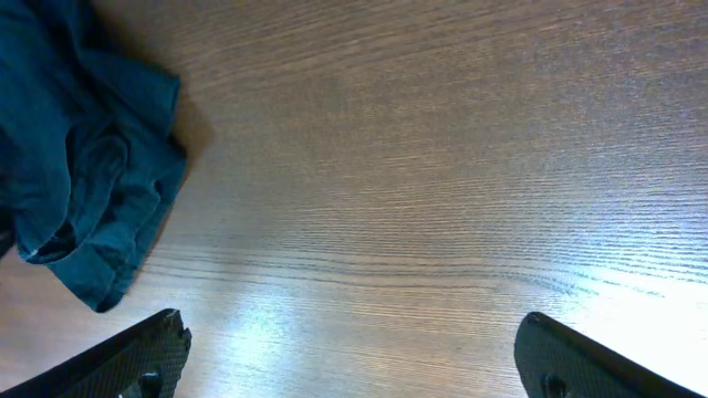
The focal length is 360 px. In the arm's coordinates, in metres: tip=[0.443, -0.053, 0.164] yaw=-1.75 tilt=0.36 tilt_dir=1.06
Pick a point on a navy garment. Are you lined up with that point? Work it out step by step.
Navy garment: at (90, 188)
Spot straight below the gripper: (436, 175)
Offset right in the picture ~ -0.317 m
Offset up in the picture ~ -0.034 m
Picture right, in the arm's axes = (cos(yaw), sin(yaw)) = (cos(-1.75), sin(-1.75)) = (-0.178, -0.984)
Picture up, in the arm's axes = (-sin(yaw), cos(yaw)) = (0.984, -0.178)
Move = offset right * picture right + offset up * picture up = -0.317 * (-0.178, -0.984) + (-0.034) * (0.984, -0.178) = (0.023, 0.318) m
Target = tip + move = (0.443, -0.053) + (0.023, 0.318) = (0.466, 0.265) m
Length of the move = sqrt(0.023**2 + 0.318**2) = 0.319 m
Lined up (within 0.02 m)? 0.319 >= 0.02, so no
